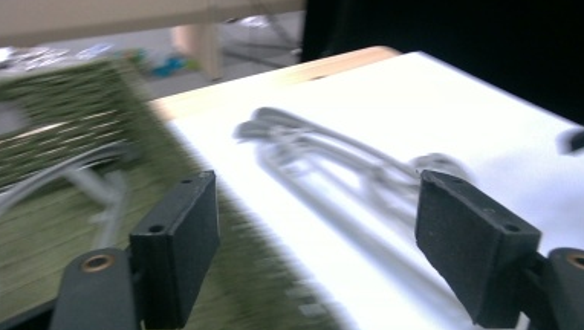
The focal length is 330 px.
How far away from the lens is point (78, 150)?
341mm

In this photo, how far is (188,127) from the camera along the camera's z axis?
1.451 feet

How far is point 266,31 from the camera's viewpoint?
101.04 inches

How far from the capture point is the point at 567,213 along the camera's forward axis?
394mm

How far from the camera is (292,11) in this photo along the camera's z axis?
6.223ft

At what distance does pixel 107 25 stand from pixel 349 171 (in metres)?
1.521

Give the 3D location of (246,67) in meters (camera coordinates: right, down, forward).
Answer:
(-0.281, -0.605, 2.076)

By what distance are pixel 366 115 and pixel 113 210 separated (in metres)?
0.367

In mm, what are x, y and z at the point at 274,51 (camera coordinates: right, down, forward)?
(-122, -790, 2312)

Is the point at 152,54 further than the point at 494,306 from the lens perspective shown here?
Yes

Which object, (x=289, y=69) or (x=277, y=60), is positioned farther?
(x=277, y=60)

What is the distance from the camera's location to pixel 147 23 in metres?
1.542

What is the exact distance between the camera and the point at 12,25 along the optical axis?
1.319 metres

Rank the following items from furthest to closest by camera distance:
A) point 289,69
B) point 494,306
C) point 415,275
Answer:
1. point 289,69
2. point 415,275
3. point 494,306

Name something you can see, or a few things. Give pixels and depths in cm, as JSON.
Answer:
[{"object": "blurred basket", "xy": [43, 116], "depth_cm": 30.3}]

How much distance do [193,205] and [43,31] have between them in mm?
1735

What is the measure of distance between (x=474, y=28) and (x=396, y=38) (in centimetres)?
36.2

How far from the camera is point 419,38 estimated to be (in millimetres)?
1315
